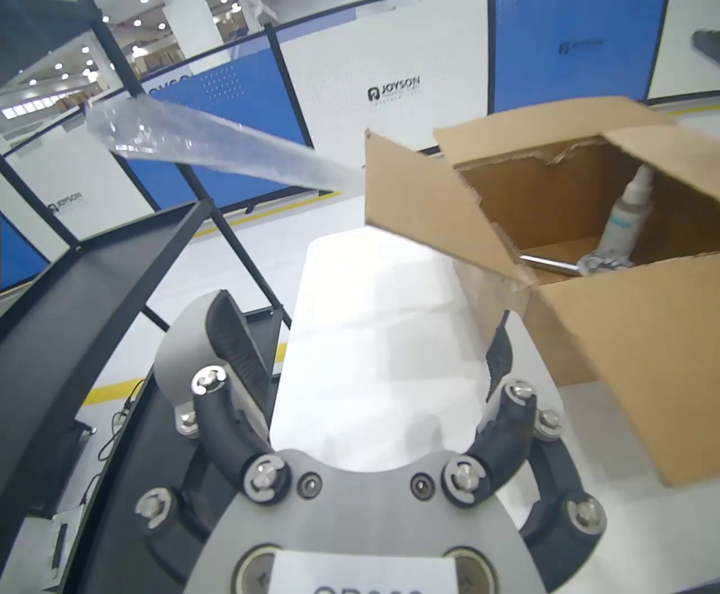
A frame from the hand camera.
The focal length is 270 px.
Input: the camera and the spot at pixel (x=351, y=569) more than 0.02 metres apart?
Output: Yep
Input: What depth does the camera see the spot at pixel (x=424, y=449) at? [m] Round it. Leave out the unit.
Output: 0.27
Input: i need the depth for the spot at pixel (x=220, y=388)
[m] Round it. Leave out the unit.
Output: 0.08
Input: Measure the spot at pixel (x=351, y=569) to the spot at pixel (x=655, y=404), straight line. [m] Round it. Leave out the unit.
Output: 0.15
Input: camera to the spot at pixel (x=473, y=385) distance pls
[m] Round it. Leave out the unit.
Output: 0.30
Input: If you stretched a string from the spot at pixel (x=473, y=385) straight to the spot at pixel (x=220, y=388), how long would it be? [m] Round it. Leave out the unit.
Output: 0.28
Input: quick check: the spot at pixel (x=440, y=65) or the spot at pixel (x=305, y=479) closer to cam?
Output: spot at pixel (x=305, y=479)
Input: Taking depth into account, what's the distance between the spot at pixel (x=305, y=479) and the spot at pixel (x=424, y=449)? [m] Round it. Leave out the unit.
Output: 0.24
